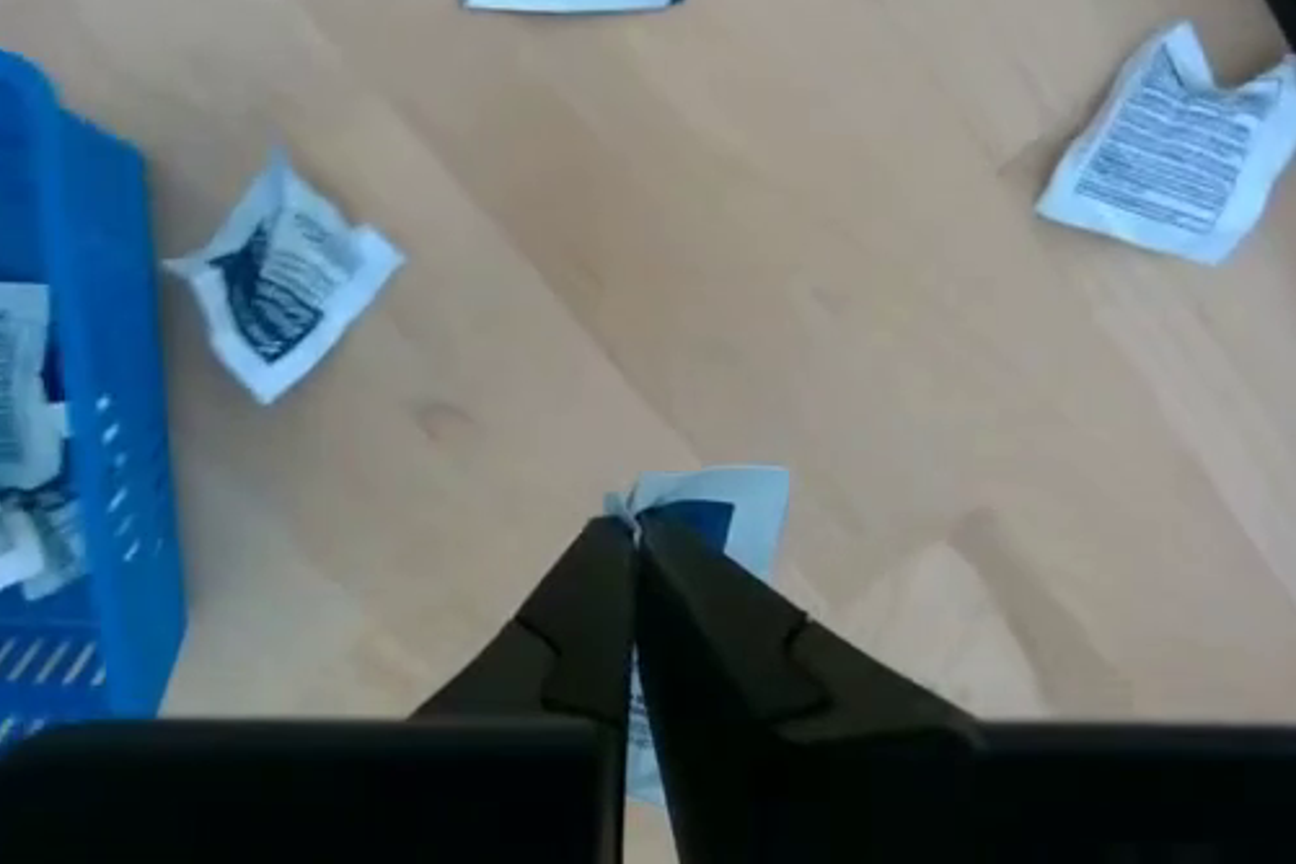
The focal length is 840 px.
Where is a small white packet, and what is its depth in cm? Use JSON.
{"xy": [1165, 179], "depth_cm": 18.4}
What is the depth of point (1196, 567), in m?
0.22
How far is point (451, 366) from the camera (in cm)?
20.4
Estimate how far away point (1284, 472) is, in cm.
21.0
